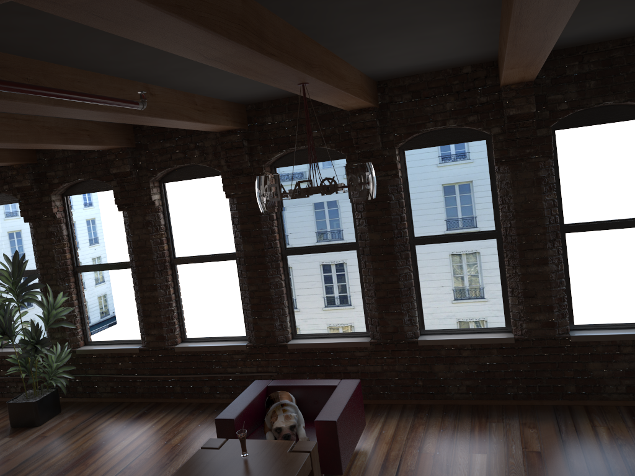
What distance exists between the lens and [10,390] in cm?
750

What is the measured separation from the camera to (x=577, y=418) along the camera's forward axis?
5.07 m

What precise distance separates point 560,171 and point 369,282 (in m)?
2.21

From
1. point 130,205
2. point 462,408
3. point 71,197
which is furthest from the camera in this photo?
point 71,197

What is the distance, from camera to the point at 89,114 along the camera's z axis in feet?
12.5

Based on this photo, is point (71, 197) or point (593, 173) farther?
point (71, 197)

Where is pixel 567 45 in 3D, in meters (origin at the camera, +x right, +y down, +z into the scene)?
(2.23, -1.49, 4.91)

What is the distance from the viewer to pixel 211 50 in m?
2.50

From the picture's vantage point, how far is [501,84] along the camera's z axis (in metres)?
4.97

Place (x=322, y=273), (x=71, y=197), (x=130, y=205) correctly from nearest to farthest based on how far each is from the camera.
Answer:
(x=322, y=273) → (x=130, y=205) → (x=71, y=197)

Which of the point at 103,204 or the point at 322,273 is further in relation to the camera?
the point at 103,204

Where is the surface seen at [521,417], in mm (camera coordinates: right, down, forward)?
(1935, 1946, 5217)

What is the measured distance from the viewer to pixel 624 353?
16.9 feet

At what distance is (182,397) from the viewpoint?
21.9 ft

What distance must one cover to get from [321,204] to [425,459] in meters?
2.70

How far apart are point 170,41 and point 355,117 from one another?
3.37m

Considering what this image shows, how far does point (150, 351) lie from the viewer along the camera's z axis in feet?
22.2

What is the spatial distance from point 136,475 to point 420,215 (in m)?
3.72

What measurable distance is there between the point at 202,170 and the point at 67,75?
3030 mm

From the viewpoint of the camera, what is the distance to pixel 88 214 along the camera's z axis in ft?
23.2

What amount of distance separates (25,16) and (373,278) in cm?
416

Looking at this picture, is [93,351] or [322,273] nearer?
[322,273]

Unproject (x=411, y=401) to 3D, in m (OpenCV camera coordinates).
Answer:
(0.99, 2.00, 5.82)
